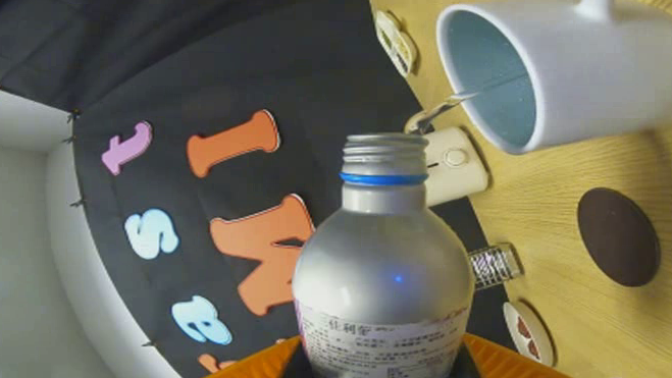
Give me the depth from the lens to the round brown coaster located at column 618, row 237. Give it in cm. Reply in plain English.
Estimated at 19.6 centimeters.
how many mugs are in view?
just one
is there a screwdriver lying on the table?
No, there's no screwdriver on the table.
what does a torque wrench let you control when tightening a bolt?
how much torque is applied
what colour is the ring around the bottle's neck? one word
Blue
